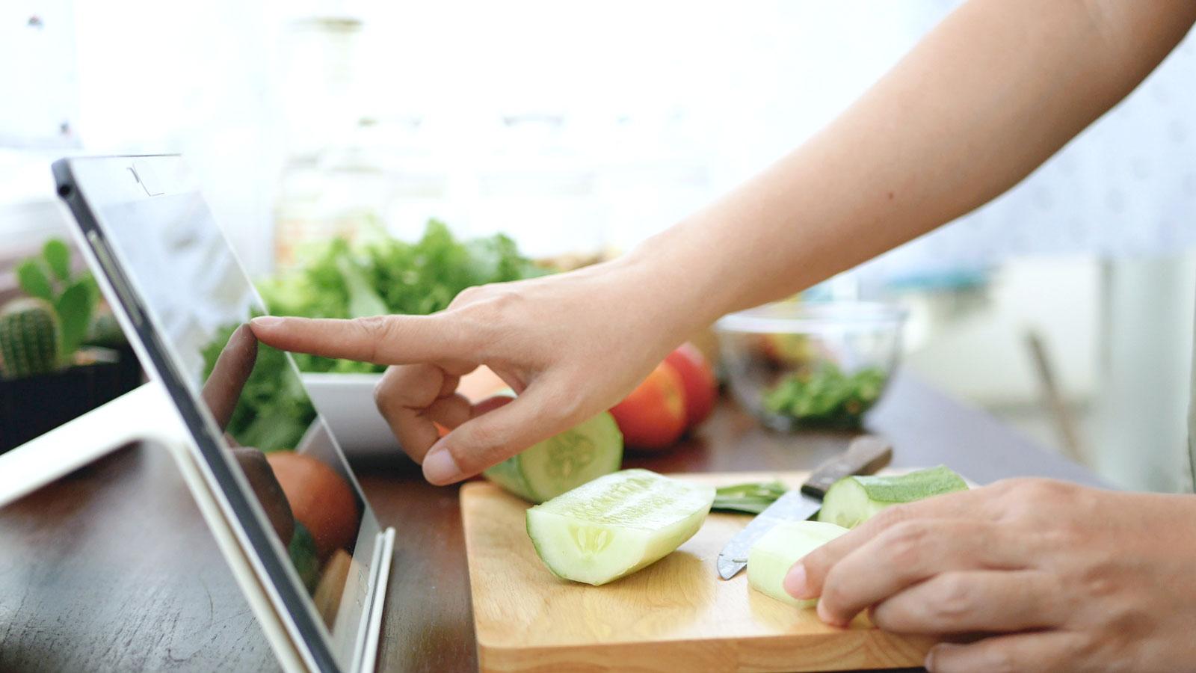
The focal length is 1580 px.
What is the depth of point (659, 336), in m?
0.911
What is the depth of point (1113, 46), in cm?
95.2
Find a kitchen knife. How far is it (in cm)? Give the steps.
Location: (805, 498)
Edge pixels: (717, 564), (883, 440)
Size in the image = √((883 − 717)² + (564 − 440)²) = 207 px
Real size ≈ 12.8 cm
Depth = focal length × real size / size in the image = 1580 × 12.8 / 207 = 97.7 cm
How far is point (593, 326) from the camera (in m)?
0.885
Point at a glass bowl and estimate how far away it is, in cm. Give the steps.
Location: (810, 360)
Edge pixels: (723, 366), (898, 354)
Size in the image = √((898 − 723)² + (366 − 354)²) = 175 px
Real size ≈ 15.0 cm
Depth = focal length × real size / size in the image = 1580 × 15.0 / 175 = 135.4 cm
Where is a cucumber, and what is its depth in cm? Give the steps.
Location: (616, 525)
Edge pixels: (535, 544), (711, 498)
Size in the image = √((711 − 535)² + (544 − 498)²) = 182 px
Real size ≈ 9.9 cm
Depth = focal length × real size / size in the image = 1580 × 9.9 / 182 = 85.9 cm
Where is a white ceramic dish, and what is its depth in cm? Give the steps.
Location: (352, 412)
Edge pixels: (309, 372), (388, 454)
Size in the image = √((388 − 309)² + (454 − 372)²) = 114 px
Real size ≈ 8.1 cm
Depth = focal length × real size / size in the image = 1580 × 8.1 / 114 = 112.3 cm
